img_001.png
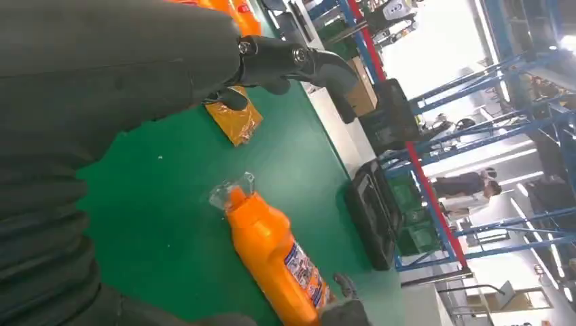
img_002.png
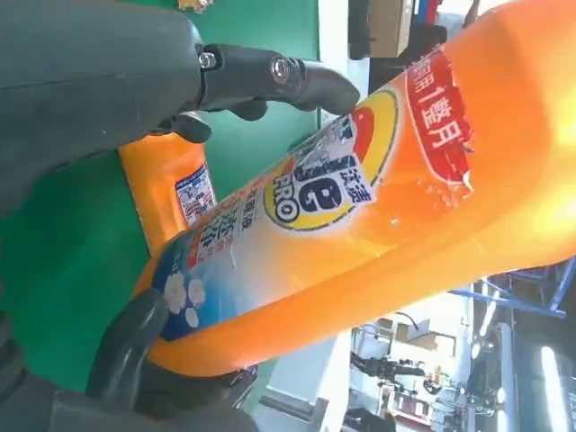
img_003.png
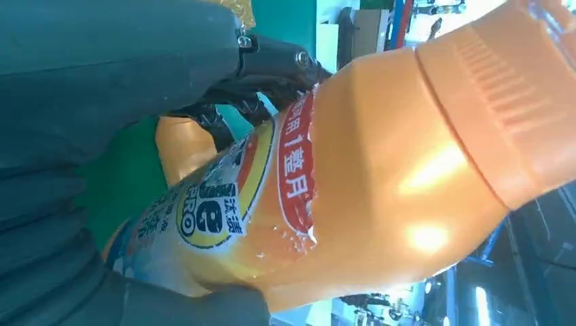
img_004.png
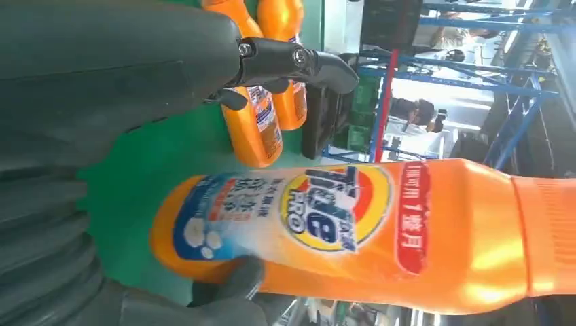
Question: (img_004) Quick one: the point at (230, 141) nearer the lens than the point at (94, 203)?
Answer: No

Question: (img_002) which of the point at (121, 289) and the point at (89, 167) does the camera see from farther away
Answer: The point at (121, 289)

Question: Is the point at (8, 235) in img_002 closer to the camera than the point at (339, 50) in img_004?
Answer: Yes

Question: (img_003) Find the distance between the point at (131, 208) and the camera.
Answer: Approx. 34.1 cm

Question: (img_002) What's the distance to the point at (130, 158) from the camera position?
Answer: Approx. 32.0 cm

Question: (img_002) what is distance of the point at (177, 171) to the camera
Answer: Approx. 33.7 cm

